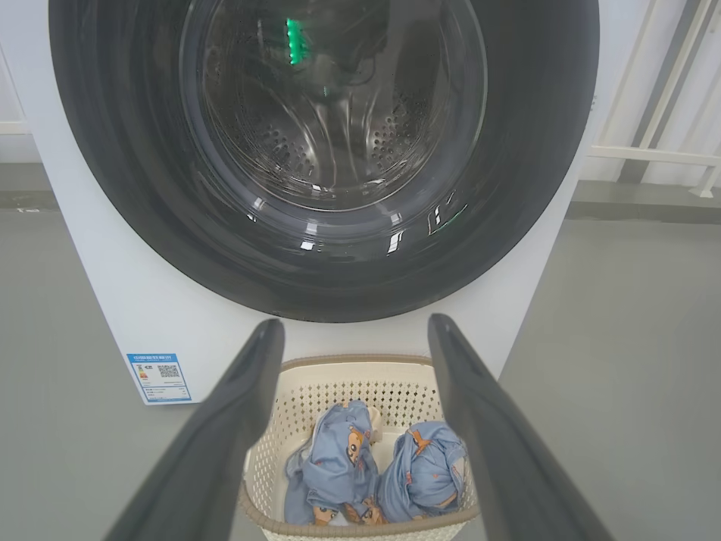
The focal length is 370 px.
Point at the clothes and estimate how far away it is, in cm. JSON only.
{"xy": [369, 467], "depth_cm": 51.7}
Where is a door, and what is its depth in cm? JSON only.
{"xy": [109, 184], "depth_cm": 36.2}
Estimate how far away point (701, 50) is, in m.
1.288
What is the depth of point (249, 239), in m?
0.426
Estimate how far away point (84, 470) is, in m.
0.524
